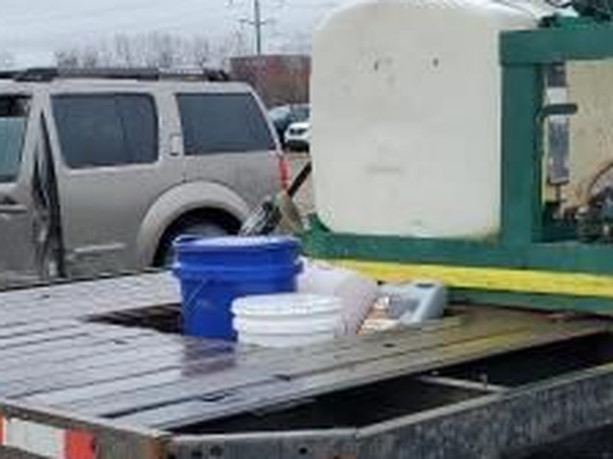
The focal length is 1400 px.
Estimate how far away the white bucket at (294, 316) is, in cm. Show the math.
Edge pixels: (231, 323), (344, 316)
True span ≈ 27.9 cm
Span in the image = √((344 − 231)² + (323 − 316)²) = 113 px
Depth = focal length × true span ÷ span in the image = 1400 × 27.9 ÷ 113 = 345.7 cm
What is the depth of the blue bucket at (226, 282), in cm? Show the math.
Edge pixels: (170, 265), (301, 265)
True span ≈ 34.1 cm
Span in the image = 301 − 170 = 131 px
Depth = focal length × true span ÷ span in the image = 1400 × 34.1 ÷ 131 = 364.4 cm
